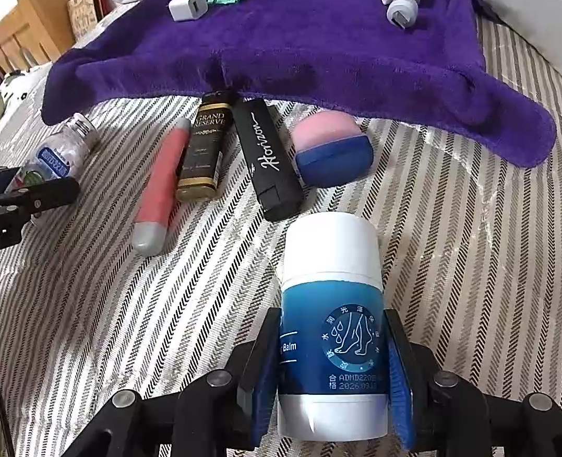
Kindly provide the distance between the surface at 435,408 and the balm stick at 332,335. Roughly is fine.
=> about 0.04 metres
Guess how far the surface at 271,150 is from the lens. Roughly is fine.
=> about 0.16 metres
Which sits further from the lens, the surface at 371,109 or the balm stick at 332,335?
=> the surface at 371,109
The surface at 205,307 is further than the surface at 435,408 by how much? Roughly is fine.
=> about 0.08 metres
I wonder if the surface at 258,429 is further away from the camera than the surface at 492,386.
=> nope
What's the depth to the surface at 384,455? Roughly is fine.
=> about 0.10 metres
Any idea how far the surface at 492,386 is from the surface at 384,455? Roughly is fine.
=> about 0.05 metres
